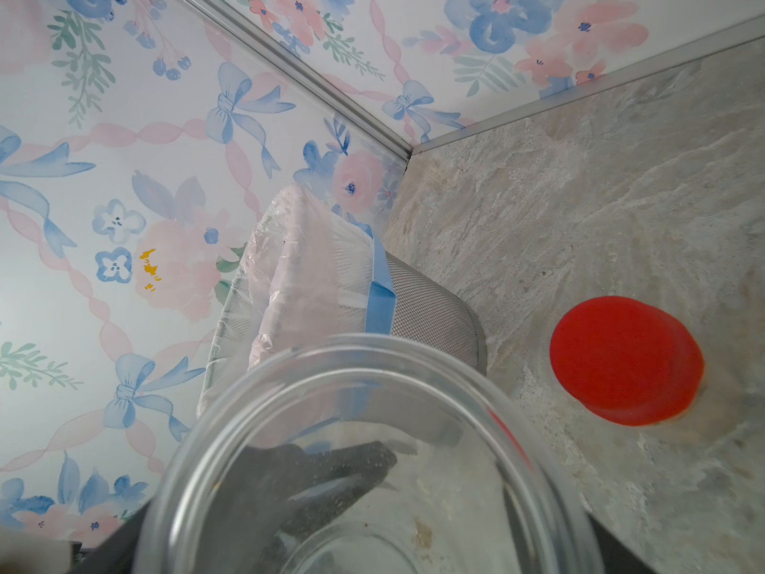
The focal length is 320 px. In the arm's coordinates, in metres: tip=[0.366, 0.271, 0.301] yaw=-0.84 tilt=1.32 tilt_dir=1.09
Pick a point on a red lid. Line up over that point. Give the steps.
Red lid: pixel (625, 355)
Where the gripper would land: (692, 530)
Error right in the picture ≈ 0.039 m (as if seen from straight overhead; perspective puts the point's pixel left of the landing spot)
Error up in the picture ≈ 0.069 m
Picture right, in the arm's axes = (cos(yaw), sin(yaw)) = (cos(-0.84), sin(-0.84)) = (0.667, -0.745)
Picture up, in the arm's axes = (-sin(yaw), cos(yaw)) = (0.745, 0.667)
Move = error right × picture right + error up × picture up = 0.039 × (0.667, -0.745) + 0.069 × (0.745, 0.667) = (0.077, 0.017) m
Goal = tip + move = (0.366, 0.271) + (0.077, 0.017) = (0.443, 0.288) m
Length of the move = √(0.077² + 0.017²) = 0.079 m
Lined up already (within 0.02 m)? 0.079 ≥ 0.02, so no
